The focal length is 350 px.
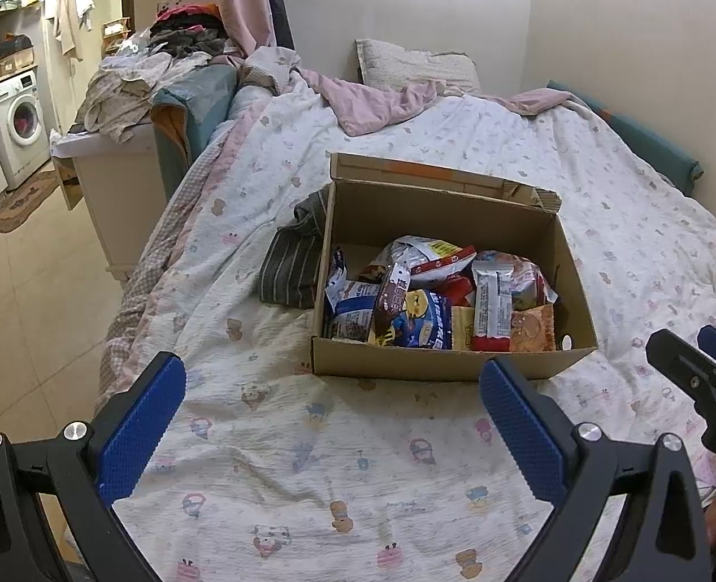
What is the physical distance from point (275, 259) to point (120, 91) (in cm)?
65.7

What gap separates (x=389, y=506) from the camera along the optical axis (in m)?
0.248

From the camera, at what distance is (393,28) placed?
1357 millimetres

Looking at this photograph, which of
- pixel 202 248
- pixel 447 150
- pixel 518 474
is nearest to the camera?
pixel 518 474

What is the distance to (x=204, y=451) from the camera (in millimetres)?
262

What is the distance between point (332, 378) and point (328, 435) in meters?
0.062

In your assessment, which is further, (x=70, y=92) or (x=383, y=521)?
(x=70, y=92)

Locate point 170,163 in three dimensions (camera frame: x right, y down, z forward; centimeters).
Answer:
(-31.5, -21.2, 49.9)

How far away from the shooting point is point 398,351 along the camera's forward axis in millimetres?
273

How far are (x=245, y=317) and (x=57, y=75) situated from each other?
9.939 feet

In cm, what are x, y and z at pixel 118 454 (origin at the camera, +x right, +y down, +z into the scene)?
(-5.3, 4.0, 6.0)

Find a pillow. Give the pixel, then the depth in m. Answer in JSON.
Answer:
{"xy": [415, 63], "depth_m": 1.380}

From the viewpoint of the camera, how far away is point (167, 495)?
0.224 m

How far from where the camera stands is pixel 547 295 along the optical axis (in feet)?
1.147

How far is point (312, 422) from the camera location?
0.295 m

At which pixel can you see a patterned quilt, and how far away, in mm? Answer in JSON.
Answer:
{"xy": [329, 487], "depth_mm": 257}

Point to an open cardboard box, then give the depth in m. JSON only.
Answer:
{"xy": [448, 366], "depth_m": 0.304}

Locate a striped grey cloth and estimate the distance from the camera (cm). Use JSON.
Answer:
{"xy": [293, 256], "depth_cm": 41.2}

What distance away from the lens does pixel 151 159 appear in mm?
650

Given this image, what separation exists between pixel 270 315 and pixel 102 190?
704 millimetres

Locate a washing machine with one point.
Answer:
(18,120)

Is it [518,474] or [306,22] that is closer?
[518,474]
